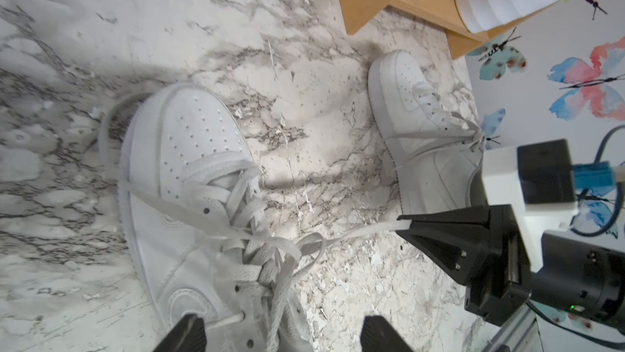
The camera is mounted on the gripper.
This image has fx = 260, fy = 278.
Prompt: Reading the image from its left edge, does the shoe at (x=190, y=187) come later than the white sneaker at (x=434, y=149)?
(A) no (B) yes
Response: A

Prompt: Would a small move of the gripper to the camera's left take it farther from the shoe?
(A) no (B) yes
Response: A

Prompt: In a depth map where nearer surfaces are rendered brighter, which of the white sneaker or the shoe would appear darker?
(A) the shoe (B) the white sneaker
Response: B

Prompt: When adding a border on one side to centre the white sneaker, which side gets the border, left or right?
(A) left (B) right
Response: B

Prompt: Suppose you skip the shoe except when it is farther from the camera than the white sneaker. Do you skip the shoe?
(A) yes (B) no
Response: A

